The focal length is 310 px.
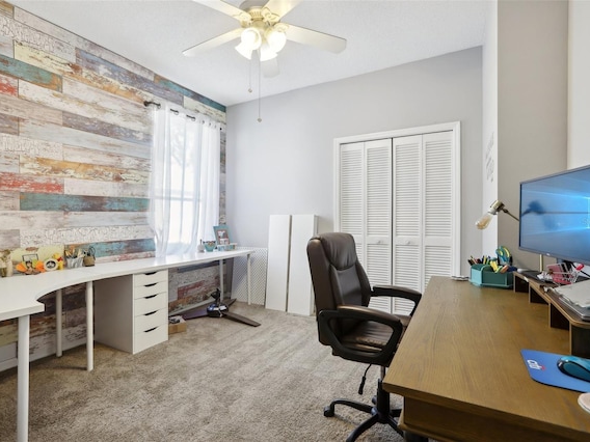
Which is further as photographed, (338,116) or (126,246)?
(338,116)

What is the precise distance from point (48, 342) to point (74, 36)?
2.63 meters

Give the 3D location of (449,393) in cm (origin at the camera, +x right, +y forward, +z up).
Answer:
(33, 66, -37)

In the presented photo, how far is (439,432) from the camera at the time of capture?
2.26 ft

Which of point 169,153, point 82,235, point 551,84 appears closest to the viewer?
point 551,84

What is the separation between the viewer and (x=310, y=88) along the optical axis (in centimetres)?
380

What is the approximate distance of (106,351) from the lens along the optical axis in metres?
2.55

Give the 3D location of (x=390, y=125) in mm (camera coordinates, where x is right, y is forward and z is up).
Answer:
(1030, 3378, 1048)

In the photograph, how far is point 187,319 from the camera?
3.36 metres

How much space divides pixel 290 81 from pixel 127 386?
11.1 ft

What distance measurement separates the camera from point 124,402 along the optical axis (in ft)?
6.11

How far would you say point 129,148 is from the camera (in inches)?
122

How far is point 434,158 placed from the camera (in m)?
3.18

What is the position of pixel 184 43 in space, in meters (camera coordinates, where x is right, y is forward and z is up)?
(-1.02, 2.81, 1.64)

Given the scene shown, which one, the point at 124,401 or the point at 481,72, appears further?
the point at 481,72

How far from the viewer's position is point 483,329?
1.08 metres

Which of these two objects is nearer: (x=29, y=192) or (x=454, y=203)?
(x=29, y=192)

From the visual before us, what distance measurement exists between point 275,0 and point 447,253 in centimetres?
265

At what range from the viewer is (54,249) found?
2.52 metres

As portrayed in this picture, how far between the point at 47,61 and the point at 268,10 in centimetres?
193

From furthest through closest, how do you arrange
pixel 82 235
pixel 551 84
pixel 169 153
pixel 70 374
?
pixel 169 153 → pixel 82 235 → pixel 70 374 → pixel 551 84

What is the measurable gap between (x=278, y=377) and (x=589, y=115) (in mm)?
2286

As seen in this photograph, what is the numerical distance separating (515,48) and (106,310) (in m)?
3.57
